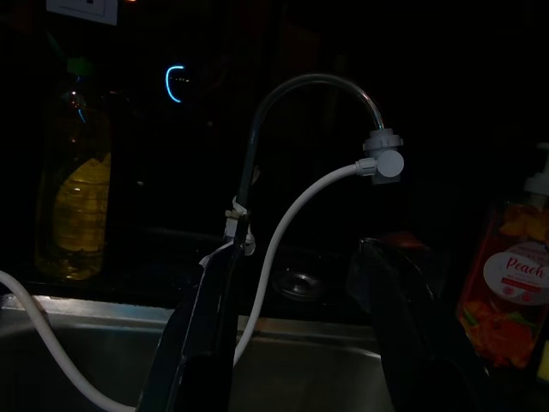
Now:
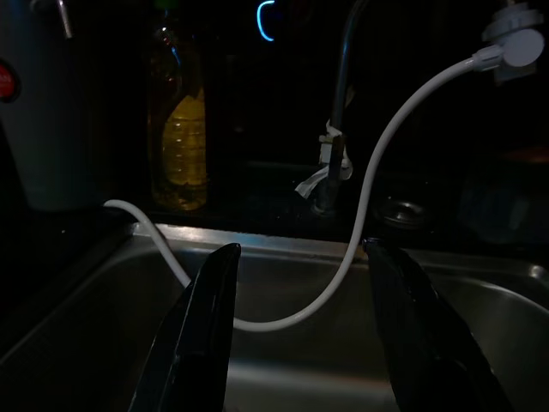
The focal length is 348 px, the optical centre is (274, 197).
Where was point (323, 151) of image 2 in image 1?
[229, 225]
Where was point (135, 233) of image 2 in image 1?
[5, 306]
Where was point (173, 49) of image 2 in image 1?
[80, 111]
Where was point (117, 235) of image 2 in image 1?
out of view
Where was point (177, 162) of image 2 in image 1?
[70, 227]
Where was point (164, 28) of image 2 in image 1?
[73, 92]
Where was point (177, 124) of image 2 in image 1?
[76, 187]
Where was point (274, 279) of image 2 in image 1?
hidden
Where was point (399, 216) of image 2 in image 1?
[295, 289]
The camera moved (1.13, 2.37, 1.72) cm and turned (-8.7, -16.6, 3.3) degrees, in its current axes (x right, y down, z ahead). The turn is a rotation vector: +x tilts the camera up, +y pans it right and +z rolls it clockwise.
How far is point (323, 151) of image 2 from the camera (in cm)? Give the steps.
Match in image 1: (229, 225)
Lens distortion: small
With the camera's turn undone = (229, 225) rotated by (8.7, 16.6, -3.3) degrees = (331, 171)
Shift in y = 171 - 151 = 20 px
Pixels from centre = 171 - 197 = -26 px
Depth = (focal length * move down - pixels from centre * move ahead) / shift = (348 * 2.37 - (-26) * 1.72) / 20 = (824.76 - (-44.72)) / 20 = 869.48 / 20 = 43.5 cm
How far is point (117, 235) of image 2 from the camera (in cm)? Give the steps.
Match in image 1: out of view, so can't triangulate
Depth by eye ~ 42.5 cm
